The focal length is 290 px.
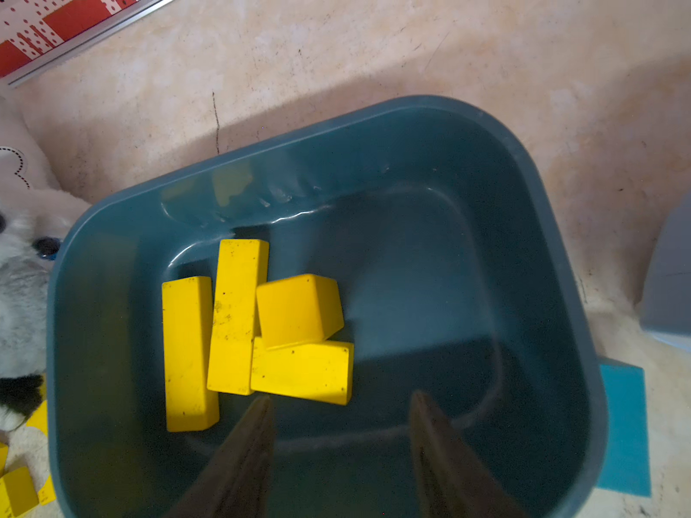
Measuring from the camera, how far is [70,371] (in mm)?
155

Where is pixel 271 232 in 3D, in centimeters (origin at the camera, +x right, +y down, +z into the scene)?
(-5.1, -1.7, 19.8)

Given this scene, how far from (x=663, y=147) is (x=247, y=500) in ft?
0.815

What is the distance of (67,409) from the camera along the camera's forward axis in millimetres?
150

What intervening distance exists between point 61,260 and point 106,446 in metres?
0.100

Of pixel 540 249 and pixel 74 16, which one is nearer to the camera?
pixel 540 249

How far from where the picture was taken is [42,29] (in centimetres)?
29.3

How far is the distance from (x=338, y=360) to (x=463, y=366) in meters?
0.070

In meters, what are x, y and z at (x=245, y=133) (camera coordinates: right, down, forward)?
(-0.076, -0.089, 0.218)

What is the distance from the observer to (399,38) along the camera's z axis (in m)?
0.202

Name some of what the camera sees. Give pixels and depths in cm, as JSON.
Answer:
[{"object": "bin", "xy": [550, 225], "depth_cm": 10.9}]

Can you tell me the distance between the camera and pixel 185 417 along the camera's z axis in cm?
18.1

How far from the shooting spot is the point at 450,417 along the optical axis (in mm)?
164

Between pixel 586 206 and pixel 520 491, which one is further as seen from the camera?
pixel 586 206

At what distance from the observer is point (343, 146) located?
0.140 m

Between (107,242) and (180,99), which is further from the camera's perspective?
(180,99)

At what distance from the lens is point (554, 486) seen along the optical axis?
10.6cm

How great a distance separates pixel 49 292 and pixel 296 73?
202mm
